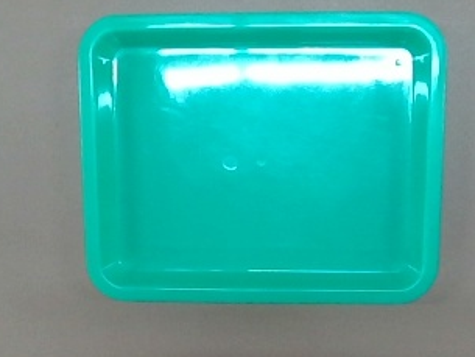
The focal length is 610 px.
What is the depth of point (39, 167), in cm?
59.3
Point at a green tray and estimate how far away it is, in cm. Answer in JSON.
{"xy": [263, 148], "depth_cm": 58.0}
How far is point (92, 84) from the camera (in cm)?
55.3
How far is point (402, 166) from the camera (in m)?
0.576
